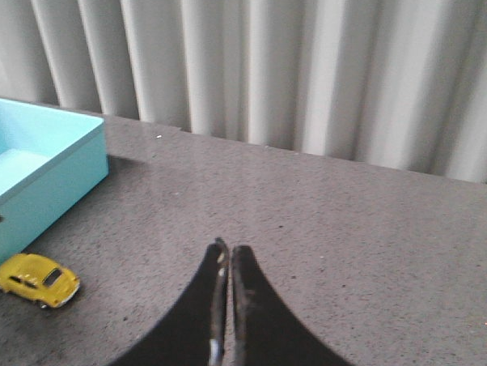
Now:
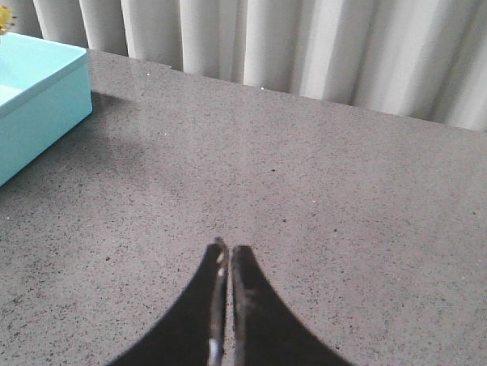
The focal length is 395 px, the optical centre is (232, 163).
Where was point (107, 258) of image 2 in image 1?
[125, 318]
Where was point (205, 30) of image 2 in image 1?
[212, 95]
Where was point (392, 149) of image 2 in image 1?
[394, 203]
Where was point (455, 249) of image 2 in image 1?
[462, 302]
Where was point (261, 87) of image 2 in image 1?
[266, 145]
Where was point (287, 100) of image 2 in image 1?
[291, 157]
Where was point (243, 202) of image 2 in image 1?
hidden
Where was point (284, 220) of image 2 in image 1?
[293, 277]
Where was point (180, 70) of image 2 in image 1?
[189, 132]
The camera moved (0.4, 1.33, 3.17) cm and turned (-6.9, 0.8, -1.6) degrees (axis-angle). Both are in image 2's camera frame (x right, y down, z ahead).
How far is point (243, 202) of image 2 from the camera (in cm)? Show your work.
Same point in image 1: hidden, so can't triangulate
Estimated depth: about 49.2 cm
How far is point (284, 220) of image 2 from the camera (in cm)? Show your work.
Same point in image 1: (293, 277)
Lens distortion: small
Corrected for the turn = (293, 277) rotated by (6.9, -0.8, 1.6) degrees = (283, 228)
Shift in y = 228 - 220 = 8 px, too small to triangulate
Estimated depth: about 47.1 cm
